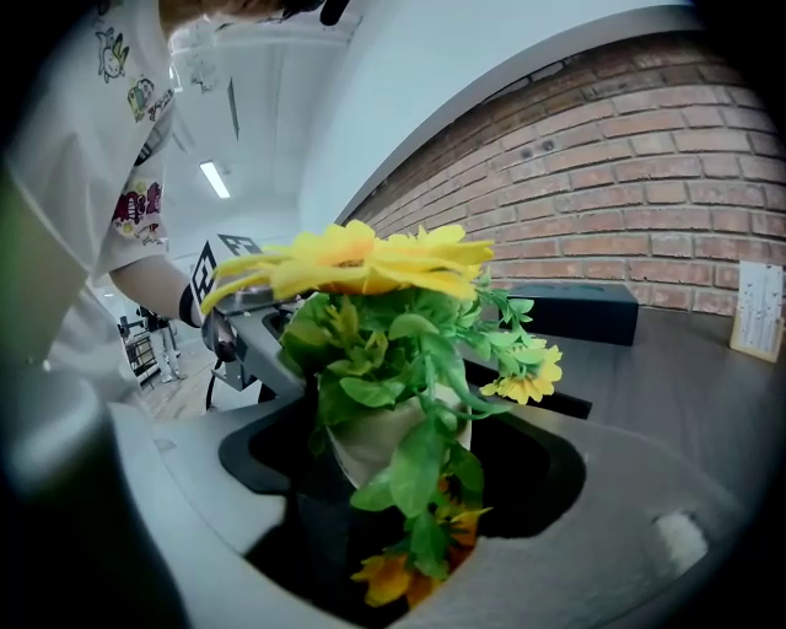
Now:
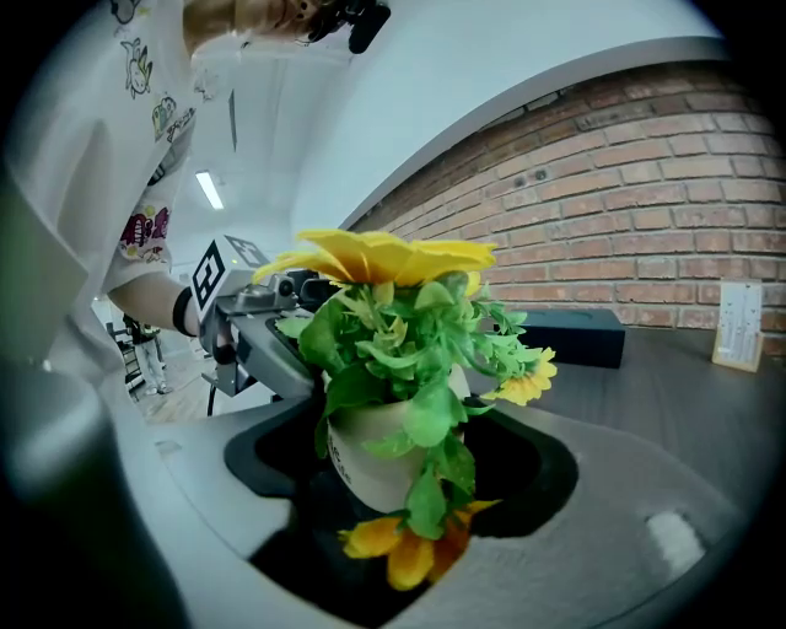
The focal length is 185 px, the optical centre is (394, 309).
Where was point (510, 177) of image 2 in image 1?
[516, 148]
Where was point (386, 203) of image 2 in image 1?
[391, 180]
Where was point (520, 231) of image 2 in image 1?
[528, 204]
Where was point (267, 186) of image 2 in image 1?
[272, 172]
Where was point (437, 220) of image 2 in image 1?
[443, 196]
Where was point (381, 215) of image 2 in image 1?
[386, 194]
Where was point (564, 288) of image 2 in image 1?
[574, 263]
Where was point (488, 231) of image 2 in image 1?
[495, 205]
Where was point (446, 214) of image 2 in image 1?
[452, 189]
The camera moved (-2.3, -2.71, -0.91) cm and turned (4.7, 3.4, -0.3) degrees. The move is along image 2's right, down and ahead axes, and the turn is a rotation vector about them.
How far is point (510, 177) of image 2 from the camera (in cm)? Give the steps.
Match in image 1: (516, 148)
Lens distortion: too large to triangulate
Estimated depth ≈ 45.4 cm
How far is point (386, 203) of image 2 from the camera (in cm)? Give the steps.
Match in image 1: (391, 180)
Lens distortion: too large to triangulate
Estimated depth ≈ 99.1 cm
